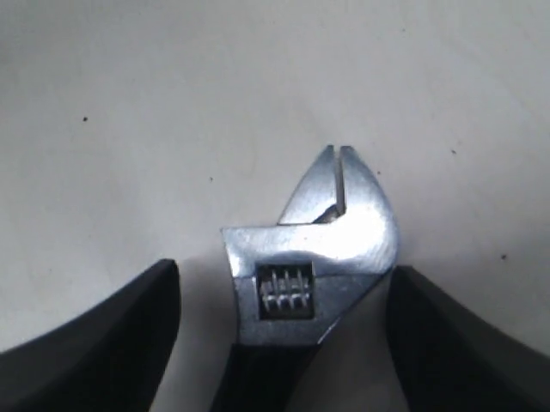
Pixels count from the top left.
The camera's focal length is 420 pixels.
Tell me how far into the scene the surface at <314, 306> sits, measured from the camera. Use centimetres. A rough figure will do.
12 cm
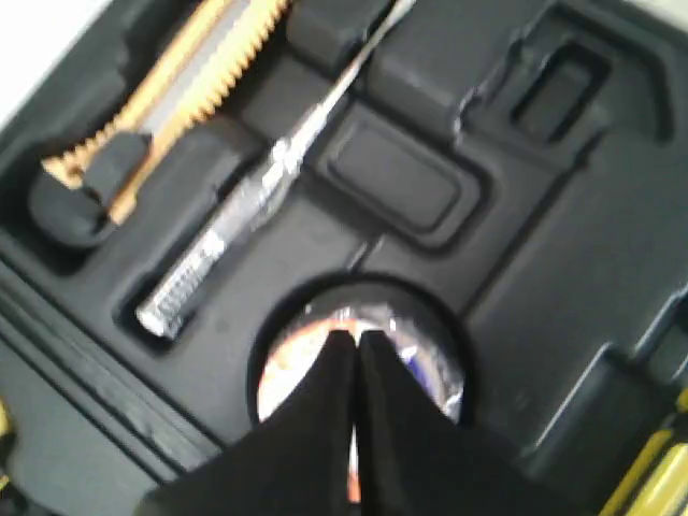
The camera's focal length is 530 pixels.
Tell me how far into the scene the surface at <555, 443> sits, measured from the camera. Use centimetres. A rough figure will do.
14 cm
